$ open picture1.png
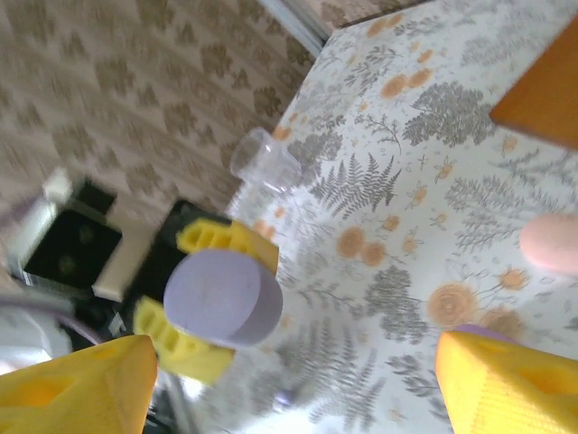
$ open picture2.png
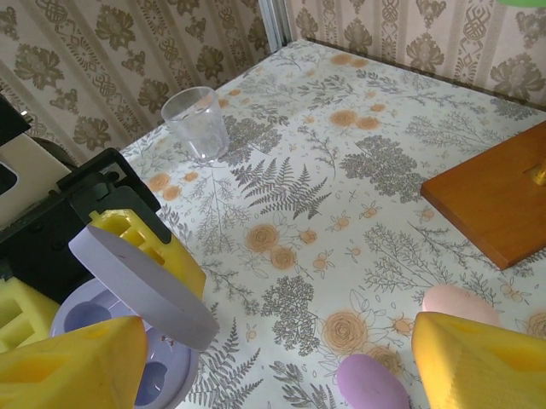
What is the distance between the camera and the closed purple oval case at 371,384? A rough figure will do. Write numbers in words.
twenty-six centimetres
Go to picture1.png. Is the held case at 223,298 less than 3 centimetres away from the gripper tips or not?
no
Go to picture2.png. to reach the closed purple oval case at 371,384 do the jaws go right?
yes
